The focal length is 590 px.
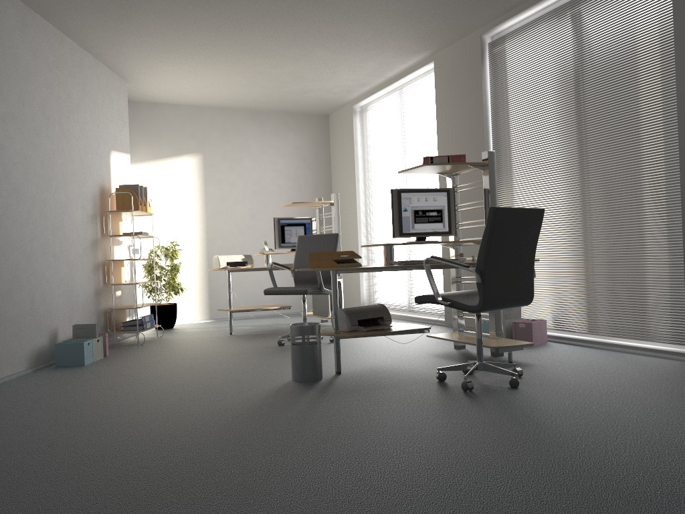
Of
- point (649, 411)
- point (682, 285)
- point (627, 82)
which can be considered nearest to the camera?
point (649, 411)

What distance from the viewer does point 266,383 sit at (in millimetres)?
3866

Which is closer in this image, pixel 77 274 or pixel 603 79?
pixel 603 79

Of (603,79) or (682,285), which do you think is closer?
(682,285)

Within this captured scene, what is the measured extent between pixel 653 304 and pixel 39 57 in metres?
5.32

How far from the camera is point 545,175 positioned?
5.22 meters

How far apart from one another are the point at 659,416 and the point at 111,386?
3.28 metres

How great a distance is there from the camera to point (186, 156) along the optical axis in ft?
26.7

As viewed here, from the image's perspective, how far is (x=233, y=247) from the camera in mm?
8390

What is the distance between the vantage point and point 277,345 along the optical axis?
5629 millimetres

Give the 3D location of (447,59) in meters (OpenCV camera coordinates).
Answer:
(1.12, -2.10, 6.33)

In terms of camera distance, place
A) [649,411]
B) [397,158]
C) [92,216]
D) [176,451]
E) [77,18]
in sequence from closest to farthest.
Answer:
[176,451]
[649,411]
[77,18]
[92,216]
[397,158]

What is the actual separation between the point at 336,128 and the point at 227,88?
194 cm

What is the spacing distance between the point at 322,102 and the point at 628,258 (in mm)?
5057

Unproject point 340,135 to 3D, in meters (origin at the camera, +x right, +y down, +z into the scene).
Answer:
(-0.02, -1.79, 8.73)

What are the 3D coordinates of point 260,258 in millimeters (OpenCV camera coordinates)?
(-1182, 24, 8560)

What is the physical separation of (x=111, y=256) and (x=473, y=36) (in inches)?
169

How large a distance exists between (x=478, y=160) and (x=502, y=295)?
280 cm

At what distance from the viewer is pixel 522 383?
3.55 metres

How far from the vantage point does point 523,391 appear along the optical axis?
336 cm

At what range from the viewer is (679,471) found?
2080 mm

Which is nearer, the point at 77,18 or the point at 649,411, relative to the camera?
the point at 649,411

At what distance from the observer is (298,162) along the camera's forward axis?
884cm
